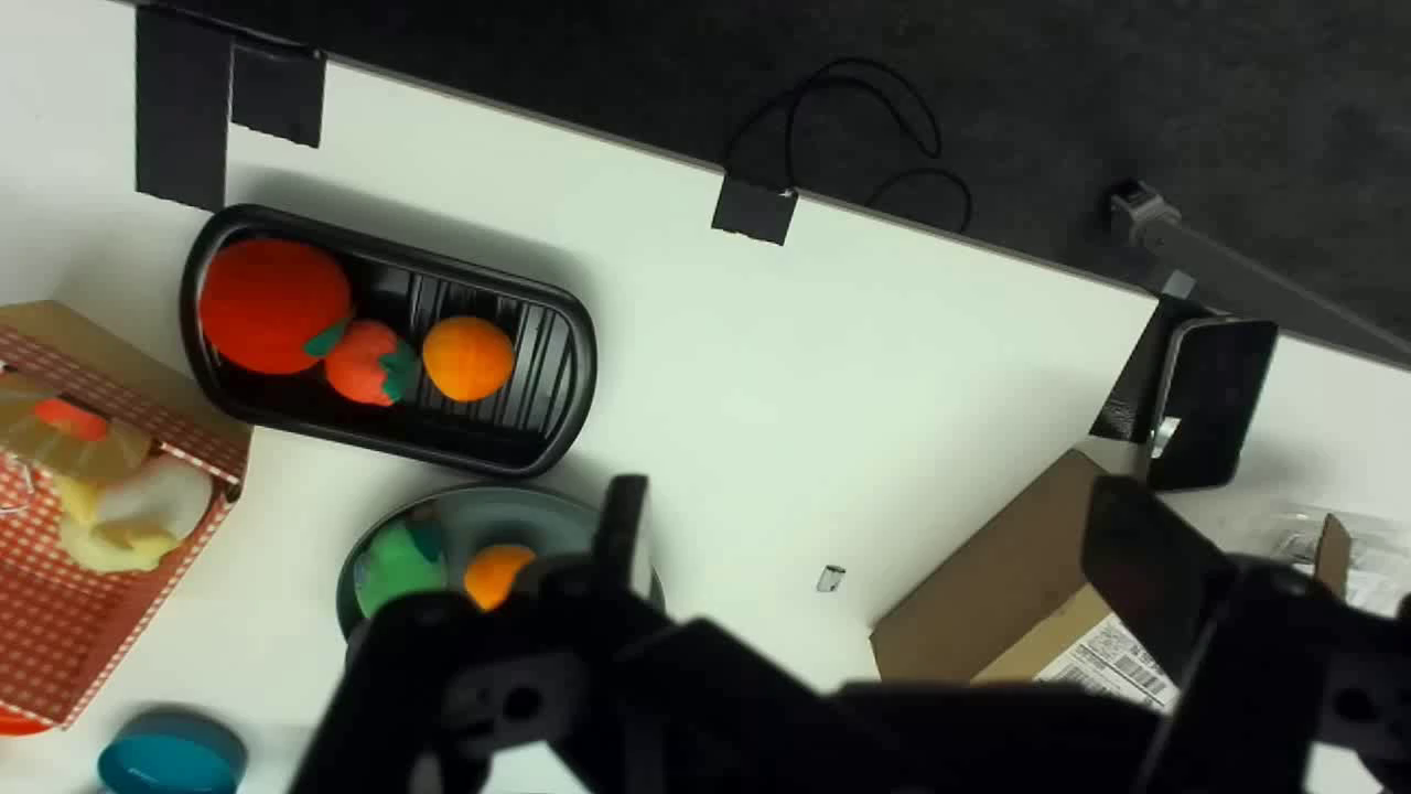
<question>Splitting the photo down the middle, which half would be safe to throw away if the phone is needed, right or left?</question>
<answer>left</answer>
<question>Suppose wrapping paper unrolled sideways across the frame reached the orange ball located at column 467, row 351 first and the phone second. Which edge, right or left, did it start at?</question>
<answer>left</answer>
<question>In standard image coordinates, is the x value of the brown cardboard box located at column 1006, row 604 less than half the image width?</question>
<answer>no</answer>
